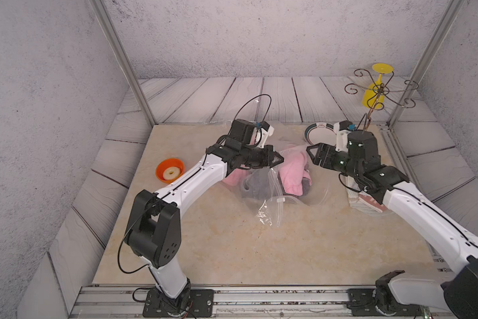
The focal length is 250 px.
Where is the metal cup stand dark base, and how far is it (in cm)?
(381, 90), 90.3 cm
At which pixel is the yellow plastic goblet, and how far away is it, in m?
(374, 97), 0.899 m
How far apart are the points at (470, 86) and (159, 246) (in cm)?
99.9
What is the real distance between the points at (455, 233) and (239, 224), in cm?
63.8
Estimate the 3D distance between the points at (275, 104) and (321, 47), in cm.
33.4
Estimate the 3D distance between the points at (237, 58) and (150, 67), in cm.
36.4
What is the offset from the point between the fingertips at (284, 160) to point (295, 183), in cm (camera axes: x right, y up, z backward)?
4.3, -8.2, -4.5
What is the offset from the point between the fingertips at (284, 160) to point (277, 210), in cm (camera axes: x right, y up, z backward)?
-2.5, -15.9, 1.4
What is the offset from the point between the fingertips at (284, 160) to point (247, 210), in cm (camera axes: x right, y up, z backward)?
-12.2, -16.6, -0.7
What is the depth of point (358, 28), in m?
0.925
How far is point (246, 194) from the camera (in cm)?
86.8
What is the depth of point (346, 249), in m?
0.853
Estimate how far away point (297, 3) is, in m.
0.863
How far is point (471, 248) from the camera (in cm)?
42.4
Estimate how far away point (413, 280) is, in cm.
57.9
